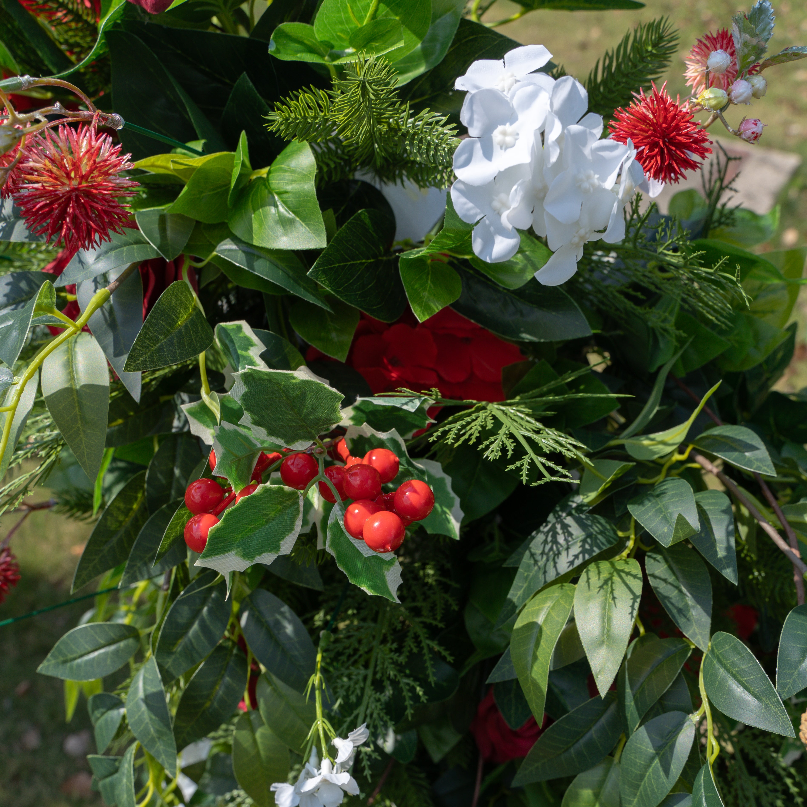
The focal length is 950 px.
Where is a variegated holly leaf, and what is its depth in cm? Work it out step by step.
Position in the image: (413, 470)
Edges: (350, 426), (461, 522)
Span in the image = √((461 - 350)² + (522 - 426)²) = 147 px
True span ≈ 8.2 cm
Distance from the camera = focal length · true span / span in the image = 950 · 8.2 / 147 = 53.0 cm
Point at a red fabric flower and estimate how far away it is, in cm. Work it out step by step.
Position in the image: (661, 135)
Edges: (628, 106), (699, 168)
Span in the image = √((699 - 628)² + (168 - 106)²) = 94 px
True span ≈ 4.9 cm
Distance from the camera = focal length · true span / span in the image = 950 · 4.9 / 94 = 49.5 cm
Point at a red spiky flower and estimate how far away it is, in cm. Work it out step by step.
Position in the image: (73, 186)
Edges: (43, 133), (103, 240)
Span in the image = √((103 - 43)² + (240 - 133)²) = 123 px
True span ≈ 6.1 cm
Distance from the camera = focal length · true span / span in the image = 950 · 6.1 / 123 = 47.1 cm
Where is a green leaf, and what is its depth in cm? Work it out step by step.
Position in the image: (539, 641)
Edges: (533, 715), (552, 586)
Span in the image = √((552 - 533)² + (715 - 586)²) = 130 px
True span ≈ 7.6 cm
Distance from the camera = focal length · true span / span in the image = 950 · 7.6 / 130 = 55.5 cm
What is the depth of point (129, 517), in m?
0.625
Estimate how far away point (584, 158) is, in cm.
47.3
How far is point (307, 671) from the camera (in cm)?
60.1
